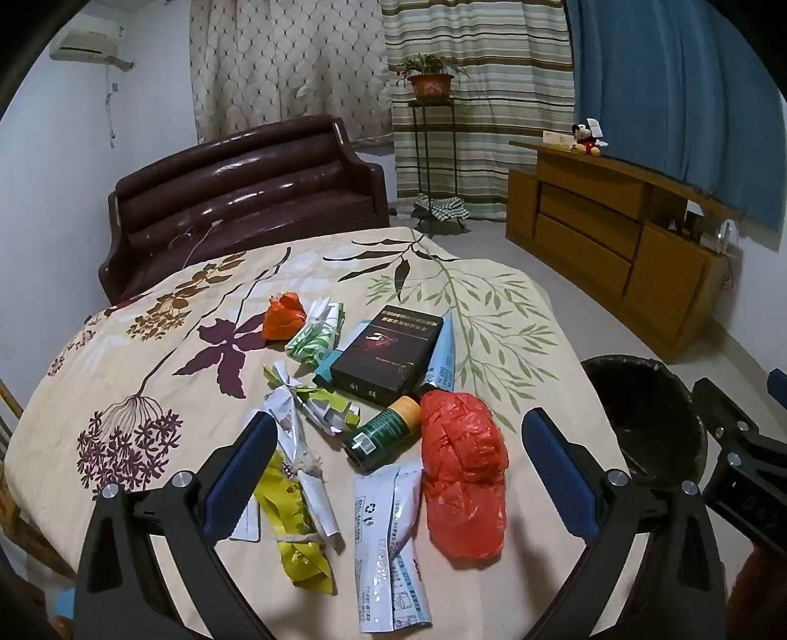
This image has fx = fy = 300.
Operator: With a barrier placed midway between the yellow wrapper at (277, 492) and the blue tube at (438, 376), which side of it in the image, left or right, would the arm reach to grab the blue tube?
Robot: right
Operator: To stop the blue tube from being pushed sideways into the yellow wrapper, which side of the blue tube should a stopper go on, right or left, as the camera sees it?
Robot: left
